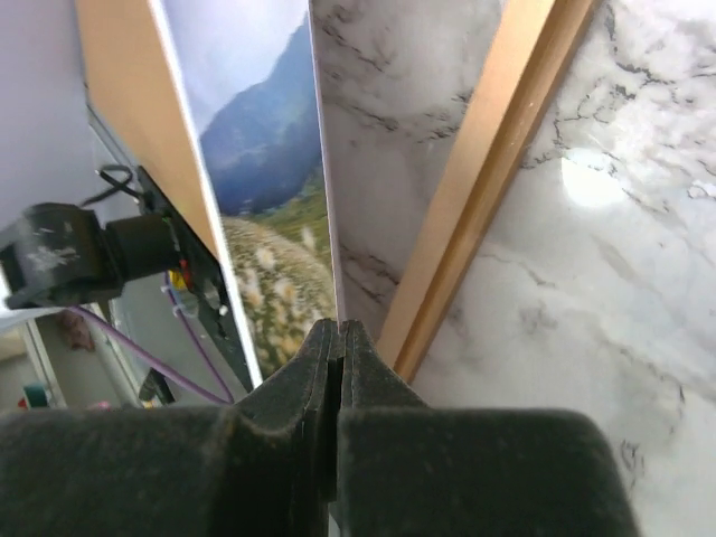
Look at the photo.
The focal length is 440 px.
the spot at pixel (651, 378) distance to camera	15 cm
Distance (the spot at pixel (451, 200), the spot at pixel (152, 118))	37 cm
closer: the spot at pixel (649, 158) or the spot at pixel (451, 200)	the spot at pixel (649, 158)
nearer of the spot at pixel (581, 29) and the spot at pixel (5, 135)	the spot at pixel (581, 29)
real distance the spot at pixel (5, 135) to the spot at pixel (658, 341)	72 cm
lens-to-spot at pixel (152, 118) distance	43 cm
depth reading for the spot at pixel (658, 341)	15 cm
